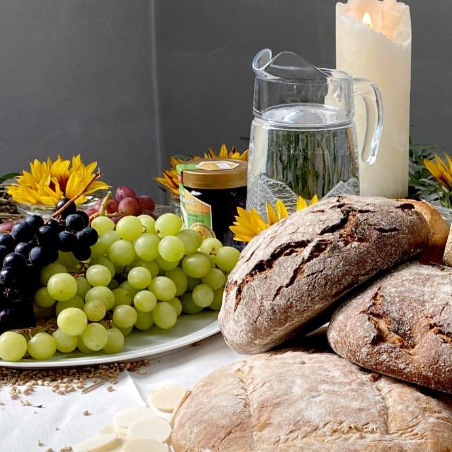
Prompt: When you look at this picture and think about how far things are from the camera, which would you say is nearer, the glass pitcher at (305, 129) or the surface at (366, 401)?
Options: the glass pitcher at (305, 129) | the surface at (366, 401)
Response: the surface at (366, 401)

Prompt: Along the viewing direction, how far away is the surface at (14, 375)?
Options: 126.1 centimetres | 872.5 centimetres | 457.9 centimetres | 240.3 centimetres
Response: 126.1 centimetres

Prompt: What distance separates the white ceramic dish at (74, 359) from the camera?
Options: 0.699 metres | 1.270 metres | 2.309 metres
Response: 1.270 metres

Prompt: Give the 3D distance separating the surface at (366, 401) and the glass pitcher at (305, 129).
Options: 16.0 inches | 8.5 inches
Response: 16.0 inches

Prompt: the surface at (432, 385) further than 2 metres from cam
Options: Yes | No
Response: No

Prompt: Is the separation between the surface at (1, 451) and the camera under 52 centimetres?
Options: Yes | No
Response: No

